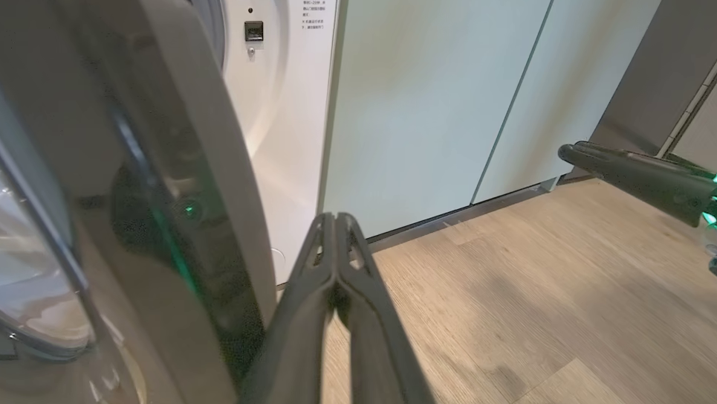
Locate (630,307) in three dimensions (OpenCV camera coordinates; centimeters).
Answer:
(60.0, 23.2, 84.5)

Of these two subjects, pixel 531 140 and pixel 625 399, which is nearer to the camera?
pixel 625 399

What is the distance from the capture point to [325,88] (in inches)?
17.81

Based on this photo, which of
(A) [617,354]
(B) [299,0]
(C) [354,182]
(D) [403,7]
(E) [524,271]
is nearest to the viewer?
(B) [299,0]

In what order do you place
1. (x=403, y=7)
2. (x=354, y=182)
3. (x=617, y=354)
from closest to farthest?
(x=403, y=7) < (x=354, y=182) < (x=617, y=354)

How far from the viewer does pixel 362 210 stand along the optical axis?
0.655 metres

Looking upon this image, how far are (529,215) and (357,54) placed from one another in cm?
80.1

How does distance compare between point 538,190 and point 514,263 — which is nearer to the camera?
point 514,263

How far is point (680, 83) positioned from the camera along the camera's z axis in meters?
1.077

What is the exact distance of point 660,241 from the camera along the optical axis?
1058 mm

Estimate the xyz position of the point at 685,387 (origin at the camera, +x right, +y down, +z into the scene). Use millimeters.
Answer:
(608, 345, 712)

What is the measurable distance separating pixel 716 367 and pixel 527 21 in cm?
78.5

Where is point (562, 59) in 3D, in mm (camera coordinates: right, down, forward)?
(388, -270, 689)

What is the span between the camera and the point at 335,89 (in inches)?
18.18

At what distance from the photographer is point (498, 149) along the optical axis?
2.512 feet

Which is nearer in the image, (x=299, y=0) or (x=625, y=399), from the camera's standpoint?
(x=299, y=0)

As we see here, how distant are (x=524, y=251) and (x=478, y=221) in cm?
12.9

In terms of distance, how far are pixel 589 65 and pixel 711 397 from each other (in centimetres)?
67.1

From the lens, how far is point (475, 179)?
0.791 m

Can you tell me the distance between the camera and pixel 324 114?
0.477 m

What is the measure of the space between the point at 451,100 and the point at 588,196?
2.710ft

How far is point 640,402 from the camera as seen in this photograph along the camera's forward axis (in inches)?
26.32

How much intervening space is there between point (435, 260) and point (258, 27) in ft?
2.100
